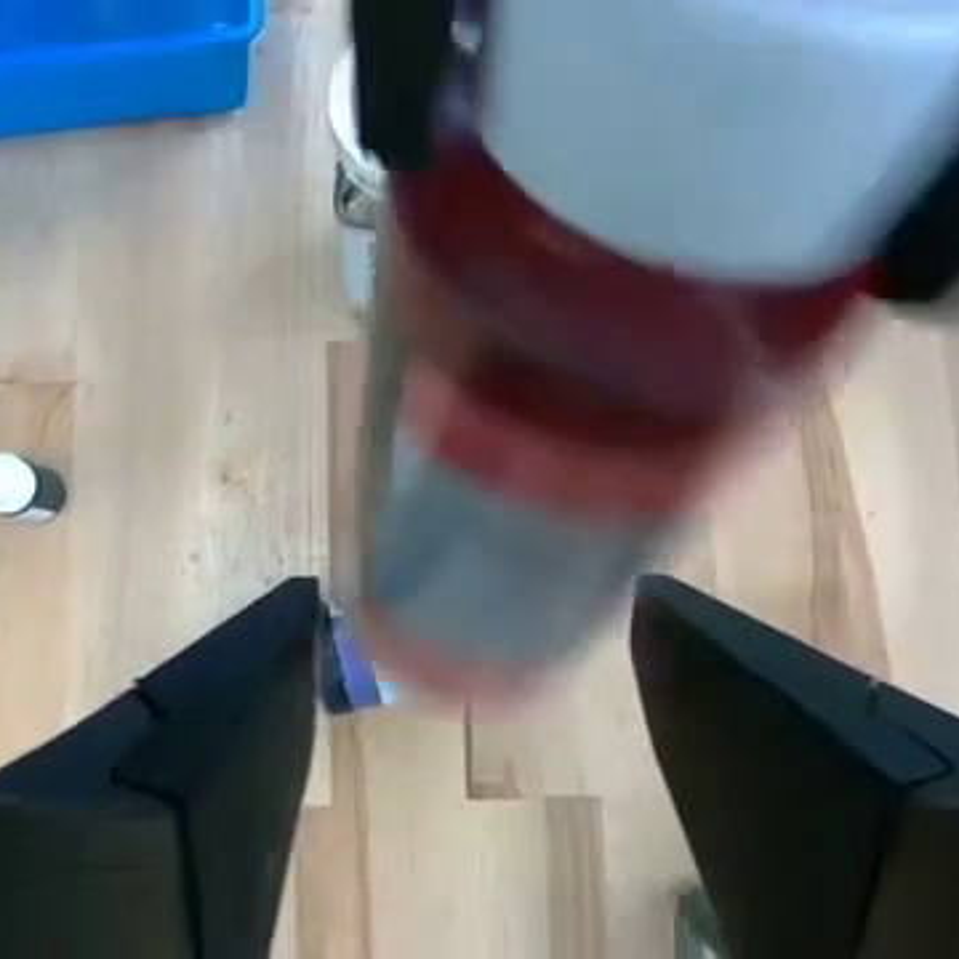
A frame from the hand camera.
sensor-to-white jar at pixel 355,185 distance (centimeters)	21.7
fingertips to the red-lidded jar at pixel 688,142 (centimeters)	7.6
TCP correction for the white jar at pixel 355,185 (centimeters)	2.6 left, 4.8 up
